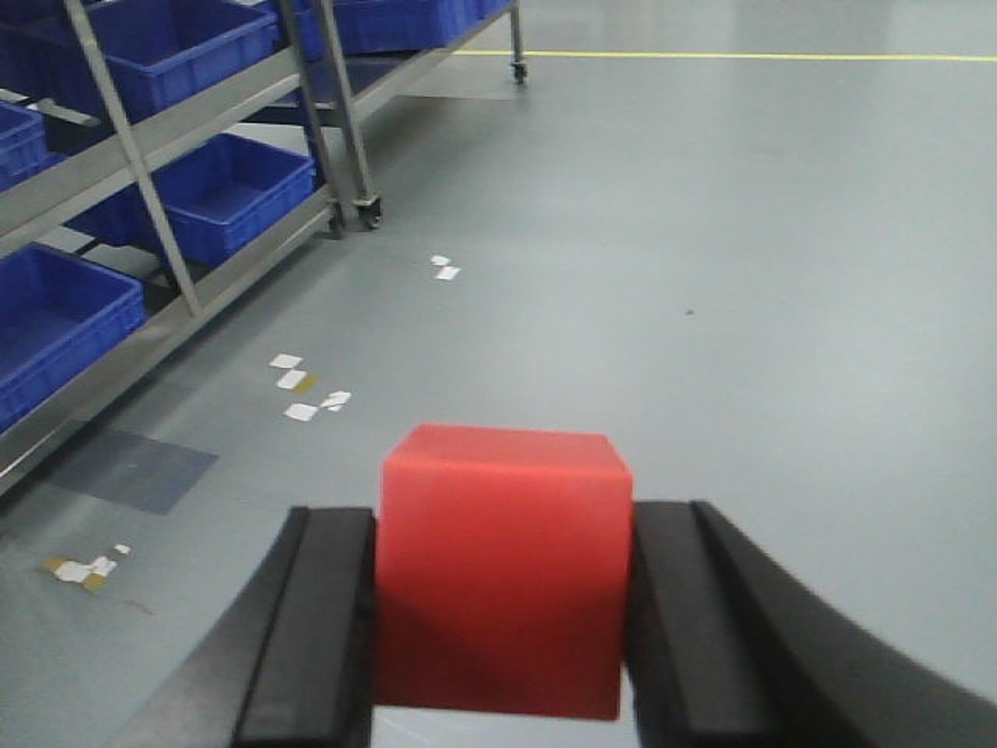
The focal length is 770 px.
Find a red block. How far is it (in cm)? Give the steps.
Location: (507, 525)
Edges: (377, 562), (626, 578)
Apparent size = √((626 − 377)² + (578 − 562)²) = 250 px
Real size ≈ 3.5 cm
Distance from the camera = focal length × real size / apparent size = 770 × 3.5 / 250 = 10.8 cm
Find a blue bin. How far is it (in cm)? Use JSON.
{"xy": [67, 307], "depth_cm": 180.0}
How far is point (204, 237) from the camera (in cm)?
191.0
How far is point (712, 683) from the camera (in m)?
0.085
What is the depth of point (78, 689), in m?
1.196
